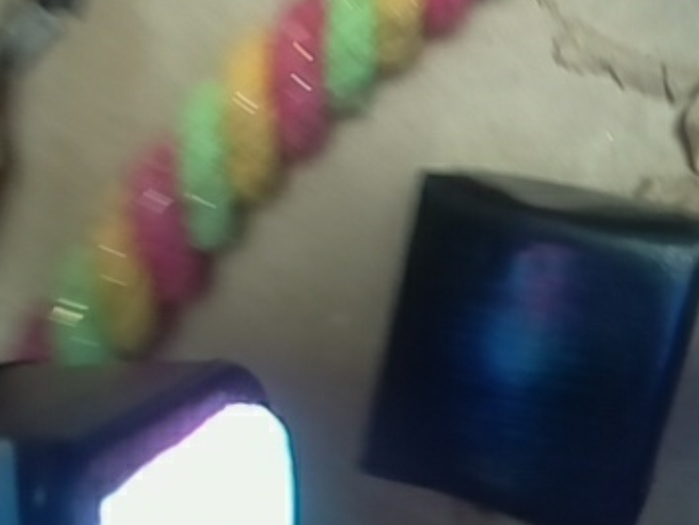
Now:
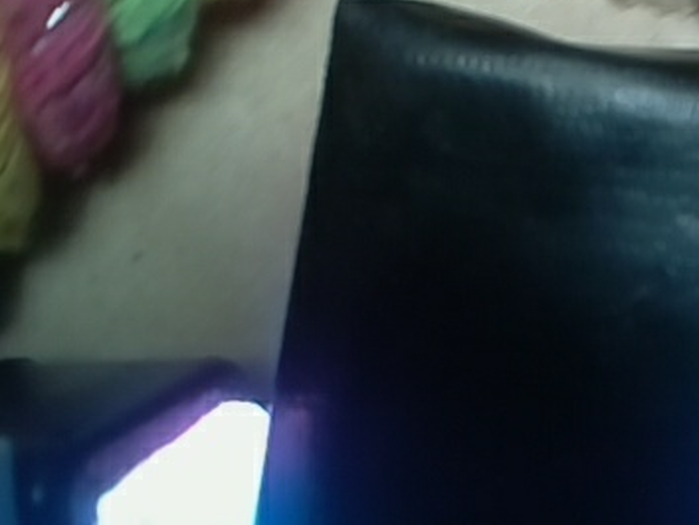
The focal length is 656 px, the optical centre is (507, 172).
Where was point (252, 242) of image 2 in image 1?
[379, 201]
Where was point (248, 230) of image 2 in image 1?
[378, 194]
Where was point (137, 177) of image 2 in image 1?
[319, 154]
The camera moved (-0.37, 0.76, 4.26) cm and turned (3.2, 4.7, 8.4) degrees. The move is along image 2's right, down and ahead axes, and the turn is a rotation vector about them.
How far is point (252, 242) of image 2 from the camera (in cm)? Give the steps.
Same point in image 1: (379, 201)
Lens distortion: small
Without the rotation = (379, 201) rotated by (-3.2, -4.7, -8.4) degrees = (330, 262)
Parallax in x = 330 - 252 = 78 px
Pixels from centre = 330 - 507 = -177 px
Depth = (focal length * move right - pixels from centre * move ahead) / parallax = (656 * (-0.37) - (-177) * 4.26) / 78 = (-242.72 - (-754.02)) / 78 = 511.3 / 78 = 6.6 cm
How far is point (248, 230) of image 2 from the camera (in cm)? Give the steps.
Same point in image 1: (378, 194)
Lens distortion: small
Without the rotation = (378, 194) rotated by (-3.2, -4.7, -8.4) degrees = (328, 255)
Parallax in x = 328 - 248 = 80 px
Pixels from centre = 328 - 507 = -179 px
Depth = (focal length * move right - pixels from centre * move ahead) / parallax = (656 * (-0.37) - (-179) * 4.26) / 80 = (-242.72 - (-762.54)) / 80 = 519.82 / 80 = 6.5 cm
